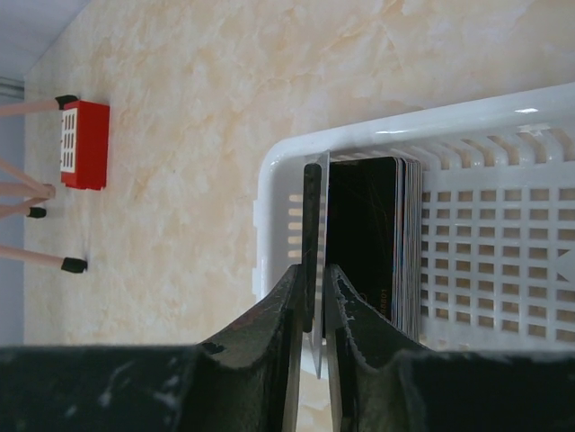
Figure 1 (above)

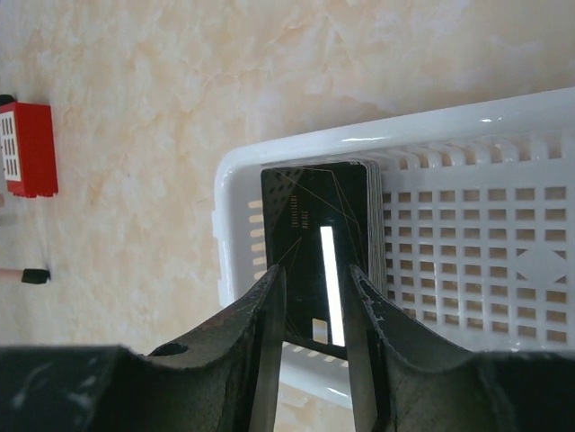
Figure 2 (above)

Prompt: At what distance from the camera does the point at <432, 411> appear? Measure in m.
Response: I'd estimate 0.042m.

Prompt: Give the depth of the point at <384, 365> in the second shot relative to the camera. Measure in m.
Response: 0.062m.

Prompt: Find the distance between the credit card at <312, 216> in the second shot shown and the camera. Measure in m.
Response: The camera is 0.173m from the credit card at <312, 216> in the second shot shown.

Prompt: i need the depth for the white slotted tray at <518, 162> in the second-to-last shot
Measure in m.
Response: Looks like 0.143m.

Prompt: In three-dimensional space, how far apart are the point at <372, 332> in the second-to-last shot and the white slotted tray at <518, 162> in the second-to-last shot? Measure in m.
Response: About 0.104m, straight-line.

